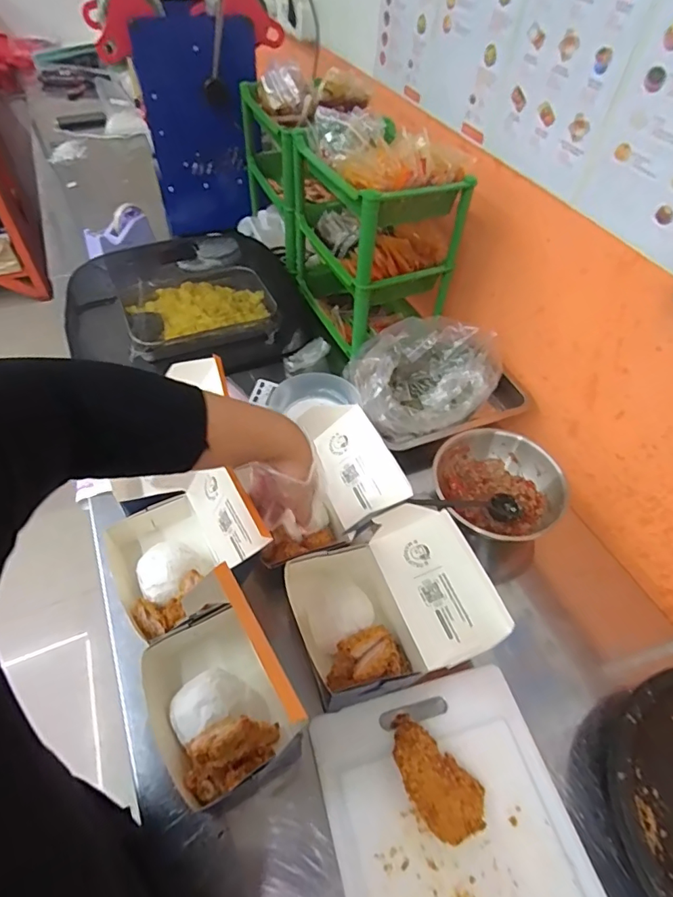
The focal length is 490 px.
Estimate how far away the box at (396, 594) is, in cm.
62.5
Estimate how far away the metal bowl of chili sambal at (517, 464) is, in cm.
72.9
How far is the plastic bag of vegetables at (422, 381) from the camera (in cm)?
85.6
